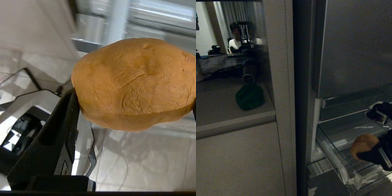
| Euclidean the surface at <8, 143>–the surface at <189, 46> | 970 mm |
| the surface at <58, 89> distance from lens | 1176 mm |
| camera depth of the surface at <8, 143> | 981 mm |
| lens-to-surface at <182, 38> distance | 383 mm |
